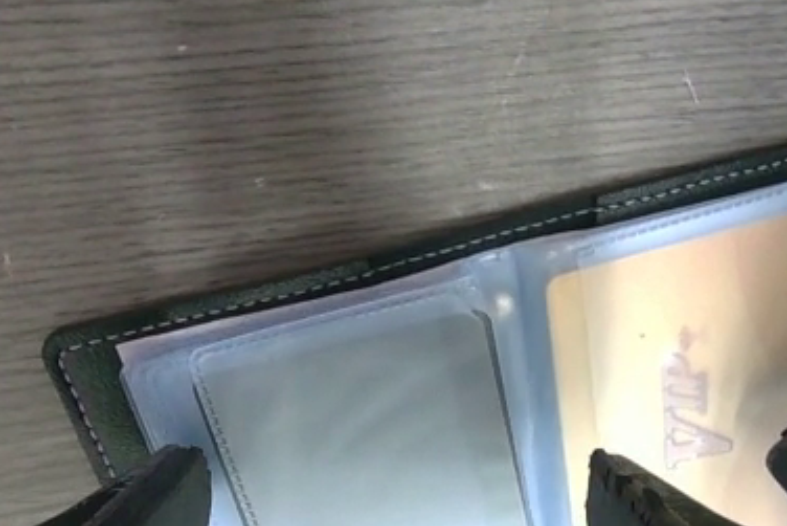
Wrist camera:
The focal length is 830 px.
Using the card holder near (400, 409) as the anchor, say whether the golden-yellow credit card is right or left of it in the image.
right
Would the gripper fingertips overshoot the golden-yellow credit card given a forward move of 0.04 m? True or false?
True
